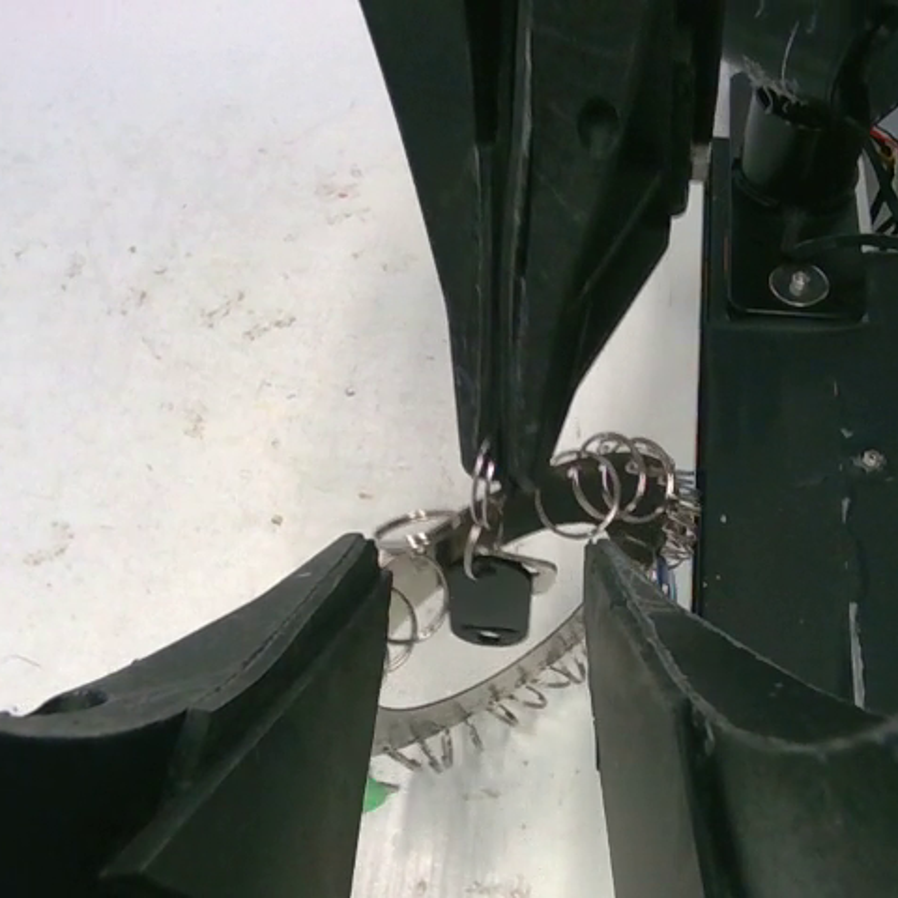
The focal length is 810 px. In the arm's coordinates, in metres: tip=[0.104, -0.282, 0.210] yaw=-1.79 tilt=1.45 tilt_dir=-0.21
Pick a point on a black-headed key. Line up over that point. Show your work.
Black-headed key: at (491, 599)
Spot straight below the gripper: (530, 773)
Offset right in the image ~ -0.003 m
Offset up in the image ~ 0.012 m
Image right, in the arm's axes = (cos(yaw), sin(yaw)) = (cos(-1.79), sin(-1.79)) = (-0.217, -0.976)
Image up, in the arm's axes = (-sin(yaw), cos(yaw)) = (0.976, -0.217)
Move = offset right * image right + offset up * image up = -0.003 * (-0.217, -0.976) + 0.012 * (0.976, -0.217) = (0.012, 0.000) m
New position = tip + move = (0.104, -0.282) + (0.012, 0.000) = (0.116, -0.282) m
Distance to move = sqrt(0.012**2 + 0.000**2) = 0.012 m
Lined up before the move (within 0.02 m)? 0.012 < 0.02, so yes
